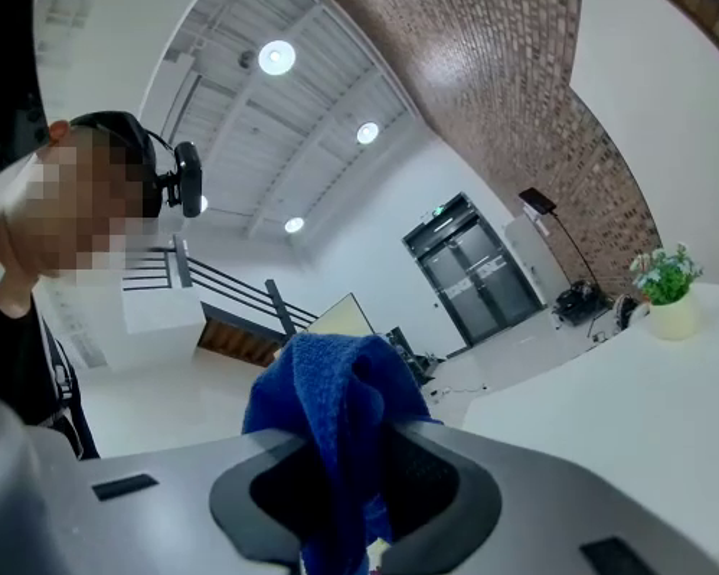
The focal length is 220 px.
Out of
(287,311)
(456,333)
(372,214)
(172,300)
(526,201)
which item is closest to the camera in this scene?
(526,201)

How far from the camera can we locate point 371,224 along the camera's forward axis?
605.0 centimetres

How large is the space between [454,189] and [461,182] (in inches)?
9.64

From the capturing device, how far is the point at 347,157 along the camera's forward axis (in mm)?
5860

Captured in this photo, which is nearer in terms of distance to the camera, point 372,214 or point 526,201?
point 526,201

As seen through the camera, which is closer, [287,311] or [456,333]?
[287,311]

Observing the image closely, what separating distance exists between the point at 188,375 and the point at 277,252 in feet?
14.704

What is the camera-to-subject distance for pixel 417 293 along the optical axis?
541.8 centimetres

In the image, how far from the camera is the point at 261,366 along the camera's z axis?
4.284 metres

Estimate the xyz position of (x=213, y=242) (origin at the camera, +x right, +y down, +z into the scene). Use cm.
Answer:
(-385.3, -125.9, 517.8)

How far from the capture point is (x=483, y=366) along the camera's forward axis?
10.160 feet

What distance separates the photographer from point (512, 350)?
2.966 meters

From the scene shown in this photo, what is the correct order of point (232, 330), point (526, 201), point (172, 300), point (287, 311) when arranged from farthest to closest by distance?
1. point (287, 311)
2. point (232, 330)
3. point (172, 300)
4. point (526, 201)

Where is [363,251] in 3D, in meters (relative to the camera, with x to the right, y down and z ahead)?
(0.123, -1.030, 6.181)

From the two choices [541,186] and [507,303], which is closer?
[541,186]

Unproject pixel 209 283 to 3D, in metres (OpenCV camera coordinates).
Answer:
(-2.863, -0.136, 3.708)

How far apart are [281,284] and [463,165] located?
5.695 meters

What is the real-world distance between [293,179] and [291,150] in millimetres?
859

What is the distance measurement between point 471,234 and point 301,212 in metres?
5.068

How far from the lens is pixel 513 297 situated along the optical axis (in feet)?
14.020

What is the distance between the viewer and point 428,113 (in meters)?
4.081

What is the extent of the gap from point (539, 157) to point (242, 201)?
6.228m

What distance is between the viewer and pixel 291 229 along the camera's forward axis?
5.842 meters
